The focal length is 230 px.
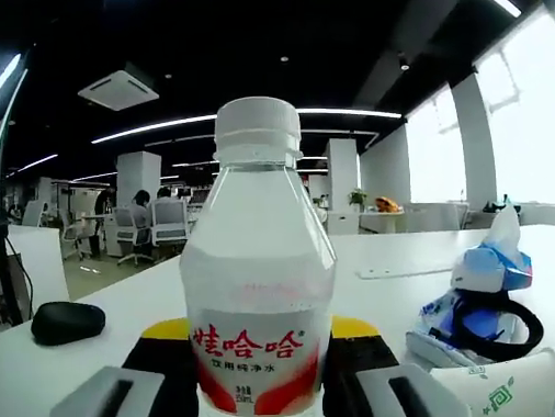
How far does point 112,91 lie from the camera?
2.511 meters

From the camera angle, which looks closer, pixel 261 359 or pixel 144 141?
pixel 261 359

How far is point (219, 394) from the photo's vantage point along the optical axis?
0.064m

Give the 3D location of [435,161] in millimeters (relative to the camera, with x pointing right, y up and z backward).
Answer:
(2572, 752, -3057)

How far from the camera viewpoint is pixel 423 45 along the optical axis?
75.37 inches

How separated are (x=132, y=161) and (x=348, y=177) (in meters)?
4.690

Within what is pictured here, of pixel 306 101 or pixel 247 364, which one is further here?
pixel 306 101

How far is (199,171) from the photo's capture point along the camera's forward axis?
449.8cm

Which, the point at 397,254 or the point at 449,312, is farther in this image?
the point at 397,254

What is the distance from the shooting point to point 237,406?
0.204 feet

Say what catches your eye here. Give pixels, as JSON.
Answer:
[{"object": "tipped cup", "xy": [505, 397]}, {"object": "black mouse", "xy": [68, 323]}, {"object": "tissue pack", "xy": [497, 265]}, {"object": "clear water bottle", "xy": [260, 294]}, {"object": "white table", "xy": [6, 382]}, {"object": "black ring", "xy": [494, 325]}]

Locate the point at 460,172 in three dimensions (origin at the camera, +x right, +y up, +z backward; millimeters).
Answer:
(2560, 499, -2466)

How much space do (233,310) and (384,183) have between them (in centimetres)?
549.5

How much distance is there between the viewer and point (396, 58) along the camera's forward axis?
2.345m

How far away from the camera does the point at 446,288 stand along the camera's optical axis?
307 millimetres

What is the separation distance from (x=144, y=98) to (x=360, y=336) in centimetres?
399.1

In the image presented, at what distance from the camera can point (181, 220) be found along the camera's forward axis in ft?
8.669

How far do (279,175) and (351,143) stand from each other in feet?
18.042
